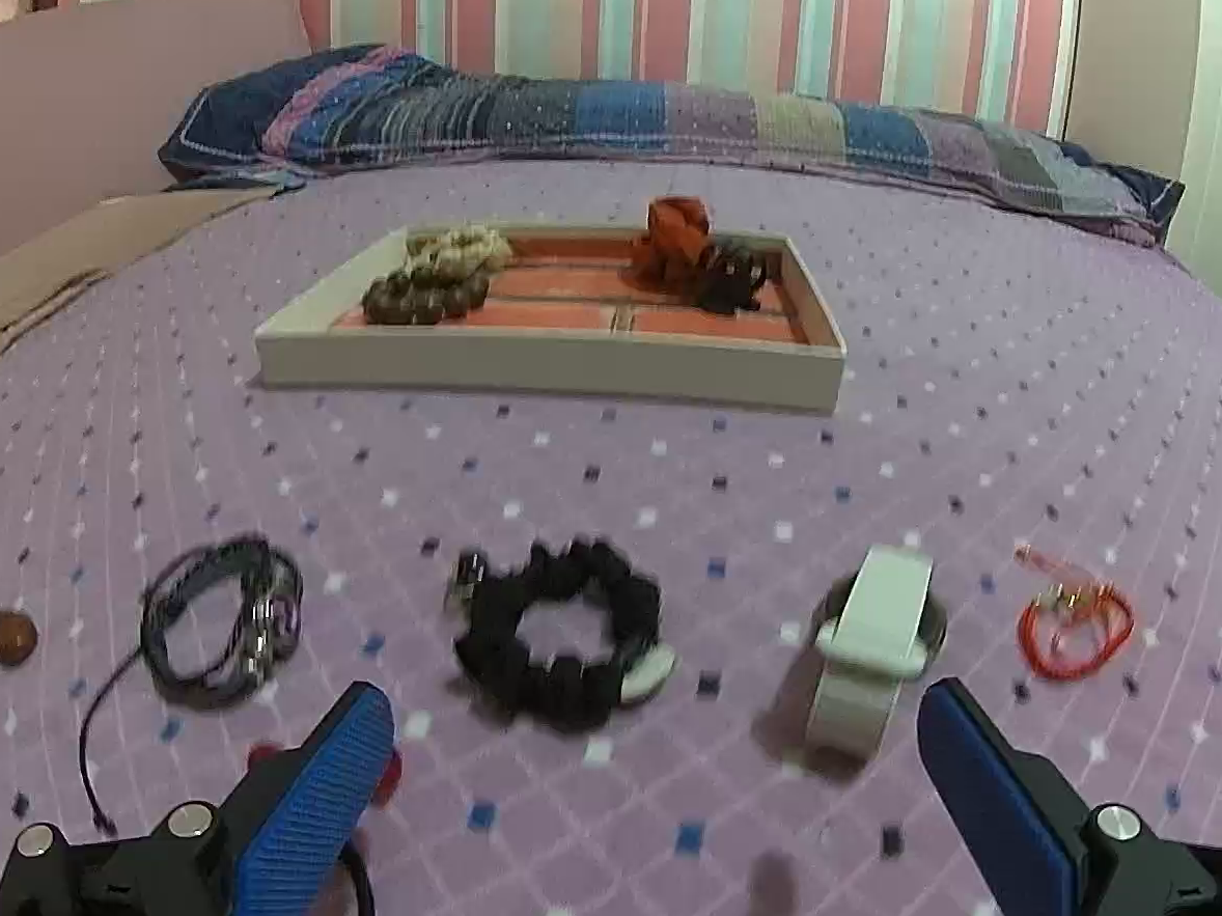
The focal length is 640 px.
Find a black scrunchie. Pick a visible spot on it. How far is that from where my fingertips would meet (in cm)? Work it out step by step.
Where the fingertips would meet: pixel (653, 683), depth ≈ 12.9 cm
Black scrunchie: pixel (572, 692), depth ≈ 16.5 cm
Ahead = object depth - fingertip depth = 16.5 - 12.9 = 3.6 cm
Right of the fingertips ≈ -2.1 cm
Down from the fingertips ≈ 1.3 cm
Straight-line distance = sqrt(ahead^2 + right^2 + down^2) = sqrt(3.6^2 + (-2.1)^2 + 1.3^2) = 4.4 cm
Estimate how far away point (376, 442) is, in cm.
28.2
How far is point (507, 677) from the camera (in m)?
0.166
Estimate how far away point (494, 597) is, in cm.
19.1
